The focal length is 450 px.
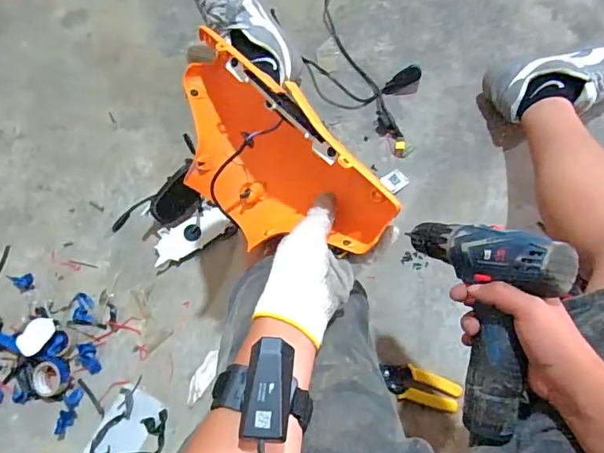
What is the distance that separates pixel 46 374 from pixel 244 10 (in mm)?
655

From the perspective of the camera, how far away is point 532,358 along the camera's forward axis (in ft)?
1.231

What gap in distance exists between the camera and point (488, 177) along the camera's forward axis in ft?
2.520

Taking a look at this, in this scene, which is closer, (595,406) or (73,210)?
(595,406)

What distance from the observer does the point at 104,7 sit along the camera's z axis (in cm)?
90.1

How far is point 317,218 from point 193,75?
237mm

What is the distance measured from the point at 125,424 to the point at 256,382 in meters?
0.491

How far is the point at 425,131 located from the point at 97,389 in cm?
69.2

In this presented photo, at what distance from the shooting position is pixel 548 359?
0.362 m

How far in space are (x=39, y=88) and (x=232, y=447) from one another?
0.800 m

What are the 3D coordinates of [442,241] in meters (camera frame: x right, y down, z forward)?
(0.151, 0.016, 0.470)

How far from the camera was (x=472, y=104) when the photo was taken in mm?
816

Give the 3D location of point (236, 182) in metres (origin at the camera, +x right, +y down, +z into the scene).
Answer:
(-0.076, -0.051, 0.535)

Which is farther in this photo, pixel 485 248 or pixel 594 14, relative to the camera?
pixel 594 14

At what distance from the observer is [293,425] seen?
0.352m

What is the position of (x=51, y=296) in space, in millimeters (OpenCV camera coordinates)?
(-416, 118, 783)

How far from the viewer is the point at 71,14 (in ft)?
2.972

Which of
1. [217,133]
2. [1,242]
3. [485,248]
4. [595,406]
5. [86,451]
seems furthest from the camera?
[1,242]

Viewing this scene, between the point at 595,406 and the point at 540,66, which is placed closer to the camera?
the point at 595,406

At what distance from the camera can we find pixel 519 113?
733mm

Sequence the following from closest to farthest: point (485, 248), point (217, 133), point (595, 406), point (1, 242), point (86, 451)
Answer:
point (595, 406)
point (485, 248)
point (217, 133)
point (86, 451)
point (1, 242)

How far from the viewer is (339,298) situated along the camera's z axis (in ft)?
1.439

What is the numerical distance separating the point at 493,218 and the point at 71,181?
2.418 feet
